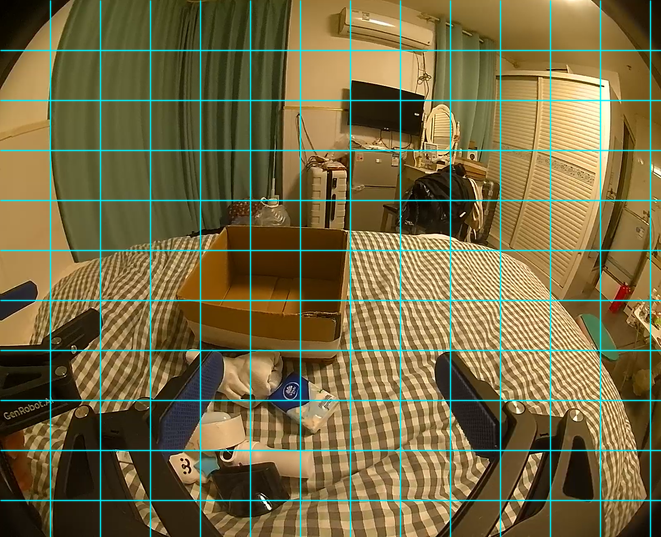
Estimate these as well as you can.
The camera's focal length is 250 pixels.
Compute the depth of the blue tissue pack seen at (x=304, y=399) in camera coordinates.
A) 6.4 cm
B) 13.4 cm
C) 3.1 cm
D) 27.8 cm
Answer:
D
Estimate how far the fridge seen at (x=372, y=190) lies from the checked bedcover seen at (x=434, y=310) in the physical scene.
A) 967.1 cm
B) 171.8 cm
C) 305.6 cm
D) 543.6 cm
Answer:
B
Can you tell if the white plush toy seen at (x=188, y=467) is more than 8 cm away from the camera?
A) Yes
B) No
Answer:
A
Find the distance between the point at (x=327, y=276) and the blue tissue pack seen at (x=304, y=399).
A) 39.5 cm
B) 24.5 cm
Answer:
B
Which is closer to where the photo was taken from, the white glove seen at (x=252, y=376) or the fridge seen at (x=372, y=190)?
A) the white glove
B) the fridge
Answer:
A
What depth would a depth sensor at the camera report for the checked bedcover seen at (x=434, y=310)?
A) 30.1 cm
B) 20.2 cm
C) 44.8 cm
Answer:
C
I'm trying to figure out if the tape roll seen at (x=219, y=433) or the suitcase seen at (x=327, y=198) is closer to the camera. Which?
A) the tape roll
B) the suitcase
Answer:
A
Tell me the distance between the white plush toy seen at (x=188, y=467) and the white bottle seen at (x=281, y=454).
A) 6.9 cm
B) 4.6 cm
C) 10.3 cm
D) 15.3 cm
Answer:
C
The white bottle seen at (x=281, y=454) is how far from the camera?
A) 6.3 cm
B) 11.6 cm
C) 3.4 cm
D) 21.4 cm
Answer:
D
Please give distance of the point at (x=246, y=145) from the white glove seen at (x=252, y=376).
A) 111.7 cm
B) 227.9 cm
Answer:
B
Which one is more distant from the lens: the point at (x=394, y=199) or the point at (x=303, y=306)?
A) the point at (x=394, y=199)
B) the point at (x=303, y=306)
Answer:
A
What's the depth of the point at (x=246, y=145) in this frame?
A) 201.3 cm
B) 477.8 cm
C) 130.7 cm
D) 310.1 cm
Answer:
A
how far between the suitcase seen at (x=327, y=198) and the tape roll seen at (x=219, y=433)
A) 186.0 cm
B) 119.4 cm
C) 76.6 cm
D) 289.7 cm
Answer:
A
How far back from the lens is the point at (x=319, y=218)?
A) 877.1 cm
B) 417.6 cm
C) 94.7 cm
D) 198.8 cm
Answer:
D
